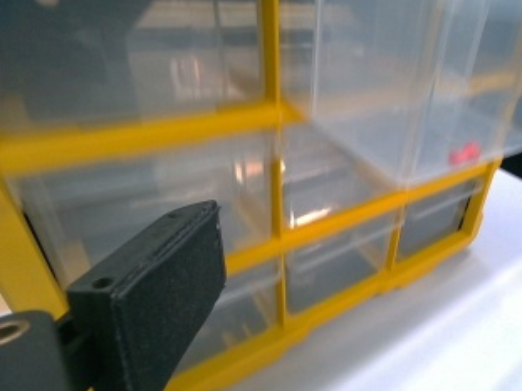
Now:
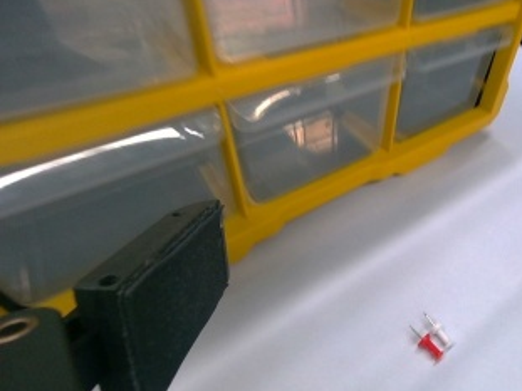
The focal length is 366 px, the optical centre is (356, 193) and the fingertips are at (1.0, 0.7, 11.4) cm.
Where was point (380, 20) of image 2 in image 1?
[388, 189]
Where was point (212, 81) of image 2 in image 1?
[278, 241]
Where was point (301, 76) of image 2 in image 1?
[335, 231]
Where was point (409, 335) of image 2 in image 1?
out of view
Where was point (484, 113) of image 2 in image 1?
[465, 235]
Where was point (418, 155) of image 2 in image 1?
[414, 272]
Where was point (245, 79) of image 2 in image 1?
[299, 237]
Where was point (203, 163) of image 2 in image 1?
[260, 291]
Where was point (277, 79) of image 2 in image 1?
[319, 234]
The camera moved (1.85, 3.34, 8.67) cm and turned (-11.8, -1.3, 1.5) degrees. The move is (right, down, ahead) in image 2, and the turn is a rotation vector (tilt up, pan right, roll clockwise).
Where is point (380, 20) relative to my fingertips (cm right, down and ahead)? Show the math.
In image 1: (388, 189)
Lens distortion: small
Without the rotation = (388, 189) rotated by (11.8, 1.3, -1.5) degrees = (396, 111)
Disparity in y = 111 − 20 = 91 px
Pixels from centre = 111 − 193 = -82 px
Depth = (focal length × move down − pixels from centre × move ahead) ÷ disparity = (366 × 3.34 − (-82) × 8.67) ÷ 91 = (1222.44 − (-710.94)) ÷ 91 = 1933.38 ÷ 91 = 21.2 cm
Right of the camera = (x − centre x) × depth ÷ focal length = (380 − 356) × 21.2 ÷ 366 = 1.4 cm
Down from the camera = (y − centre y) × depth ÷ focal length = (20 − 193) × 21.2 ÷ 366 = -10.0 cm
Offset = (right, down, depth) − fingertips = (1.4, -10.0, 21.2) − (1.0, 0.7, 11.4) = (0.4, -10.7, 9.8) cm
Between the fingers? no
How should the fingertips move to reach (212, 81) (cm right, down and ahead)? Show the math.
In image 1: (278, 241)
Lens distortion: small
Without the rotation = (278, 241) rotated by (11.8, 1.3, -1.5) degrees = (287, 167)
Disparity in y = 167 − 81 = 86 px
Pixels from centre = 167 − 193 = -26 px
Depth = (focal length × move down − pixels from centre × move ahead) ÷ disparity = (366 × 3.34 − (-26) × 8.67) ÷ 86 = (1222.44 − (-225.42)) ÷ 86 = 1447.86 ÷ 86 = 16.8 cm
Right of the camera = (x − centre x) × depth ÷ focal length = (212 − 356) × 16.8 ÷ 366 = -6.6 cm
Down from the camera = (y − centre y) × depth ÷ focal length = (81 − 193) × 16.8 ÷ 366 = -5.1 cm
Offset = (right, down, depth) − fingertips = (-6.6, -5.1, 16.8) − (1.0, 0.7, 11.4) = (-7.6, -5.8, 5.4) cm
Between the fingers? no
